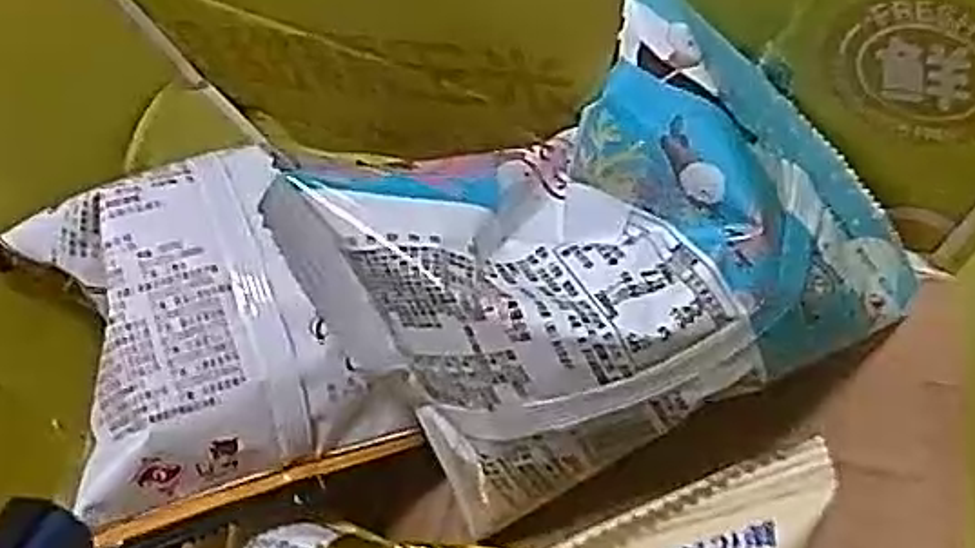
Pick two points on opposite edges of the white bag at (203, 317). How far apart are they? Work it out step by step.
Physical size ≈ 8.1 cm
Opposite edges: (158, 168), (251, 475)
Size in the image = √((251 − 158)² + (475 − 168)²) = 321 px
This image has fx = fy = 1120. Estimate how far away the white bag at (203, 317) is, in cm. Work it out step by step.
Depth = focal length × physical size ÷ size in the image = 1120 × 8.1 ÷ 321 = 28.3 cm
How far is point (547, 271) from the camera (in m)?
0.237
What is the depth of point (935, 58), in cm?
23.5
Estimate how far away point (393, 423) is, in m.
0.276
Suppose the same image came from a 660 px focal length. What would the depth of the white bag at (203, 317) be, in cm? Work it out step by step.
Depth = focal length × physical size ÷ size in the image = 660 × 8.1 ÷ 321 = 16.7 cm
